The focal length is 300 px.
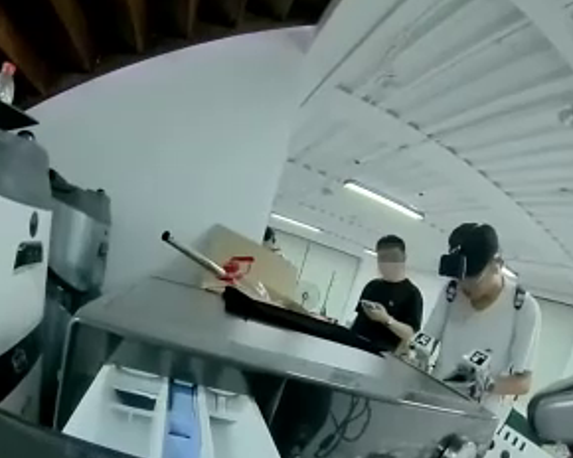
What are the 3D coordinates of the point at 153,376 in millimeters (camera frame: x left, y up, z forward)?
(114, -127, 221)

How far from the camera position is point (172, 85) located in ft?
5.160

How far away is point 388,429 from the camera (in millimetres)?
280

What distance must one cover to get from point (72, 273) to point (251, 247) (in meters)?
0.980

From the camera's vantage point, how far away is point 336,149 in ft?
11.831

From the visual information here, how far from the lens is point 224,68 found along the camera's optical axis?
1.687 meters

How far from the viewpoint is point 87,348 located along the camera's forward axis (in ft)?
0.676

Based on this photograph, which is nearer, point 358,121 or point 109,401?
point 109,401

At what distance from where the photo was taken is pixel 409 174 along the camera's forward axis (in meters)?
3.714

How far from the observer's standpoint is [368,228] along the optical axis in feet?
17.894

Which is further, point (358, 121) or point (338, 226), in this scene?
point (338, 226)

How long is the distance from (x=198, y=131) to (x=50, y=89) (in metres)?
0.825

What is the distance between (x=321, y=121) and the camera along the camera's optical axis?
3.138 metres

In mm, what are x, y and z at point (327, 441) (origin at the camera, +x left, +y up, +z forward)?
(-53, -201, 253)

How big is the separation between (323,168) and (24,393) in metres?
4.073

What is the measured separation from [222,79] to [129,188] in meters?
0.794

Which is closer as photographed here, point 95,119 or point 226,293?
point 226,293
